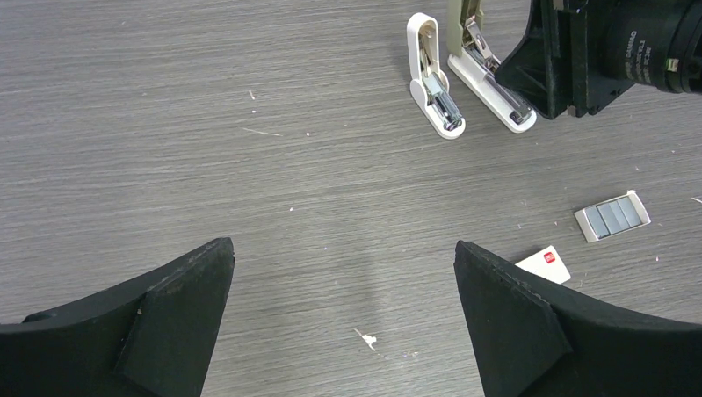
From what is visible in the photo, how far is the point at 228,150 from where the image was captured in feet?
1.130

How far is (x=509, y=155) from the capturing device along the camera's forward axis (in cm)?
35.7

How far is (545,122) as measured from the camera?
0.367 metres

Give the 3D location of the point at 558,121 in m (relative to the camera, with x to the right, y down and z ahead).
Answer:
(0.202, -0.075, 0.369)

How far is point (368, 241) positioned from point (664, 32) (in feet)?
0.769

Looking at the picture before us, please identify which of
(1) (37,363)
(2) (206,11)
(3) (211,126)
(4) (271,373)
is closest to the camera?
(1) (37,363)

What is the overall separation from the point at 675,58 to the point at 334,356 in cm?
29.0

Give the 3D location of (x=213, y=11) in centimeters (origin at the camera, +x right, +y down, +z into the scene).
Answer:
(-14.0, -19.0, 38.3)

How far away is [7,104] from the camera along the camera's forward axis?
0.346 m

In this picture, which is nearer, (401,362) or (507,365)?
(507,365)

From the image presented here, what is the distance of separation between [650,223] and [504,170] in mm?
142

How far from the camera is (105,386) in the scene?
71 millimetres

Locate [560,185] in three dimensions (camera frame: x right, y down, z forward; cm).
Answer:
(19.4, -1.2, 35.1)

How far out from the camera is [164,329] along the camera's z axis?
93 mm

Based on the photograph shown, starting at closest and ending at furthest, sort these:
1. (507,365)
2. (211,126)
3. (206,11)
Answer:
(507,365)
(211,126)
(206,11)

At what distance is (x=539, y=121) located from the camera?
367 mm

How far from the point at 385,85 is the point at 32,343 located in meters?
0.351

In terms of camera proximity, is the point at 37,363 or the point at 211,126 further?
the point at 211,126

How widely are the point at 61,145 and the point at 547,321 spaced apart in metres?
0.404

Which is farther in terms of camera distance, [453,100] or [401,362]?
[453,100]

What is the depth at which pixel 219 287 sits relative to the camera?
0.132 m

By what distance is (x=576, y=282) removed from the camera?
328 millimetres

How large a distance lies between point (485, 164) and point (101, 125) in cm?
35.6
